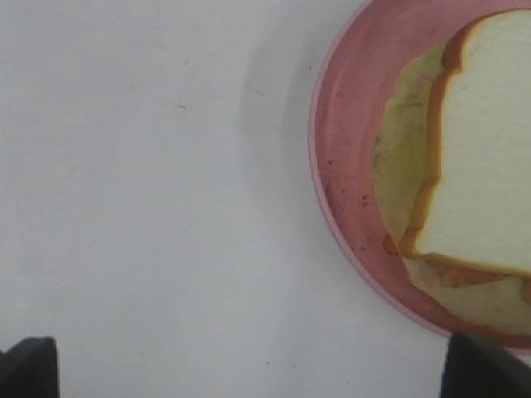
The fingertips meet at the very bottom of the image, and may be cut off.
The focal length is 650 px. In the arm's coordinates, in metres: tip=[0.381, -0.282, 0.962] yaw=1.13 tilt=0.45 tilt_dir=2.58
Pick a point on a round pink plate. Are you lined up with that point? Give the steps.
Round pink plate: pixel (423, 5)
Spot straight below the gripper: (215, 309)
Gap right in the image ≈ 0.112 m
Gap up in the image ≈ 0.167 m
Image right, in the arm's axes = (cos(yaw), sin(yaw)) = (cos(1.13), sin(1.13)) = (0.427, 0.904)
Image up, in the arm's axes = (-sin(yaw), cos(yaw)) = (-0.904, 0.427)
Move = gap right × image right + gap up × image up = 0.112 × (0.427, 0.904) + 0.167 × (-0.904, 0.427) = (-0.103, 0.173) m
Goal = tip + move = (0.381, -0.282) + (-0.103, 0.173) = (0.278, -0.109) m
Length of the move = √((-0.103)² + 0.173²) = 0.201 m
Lined up (within 0.02 m)? 0.201 ≥ 0.02, so no
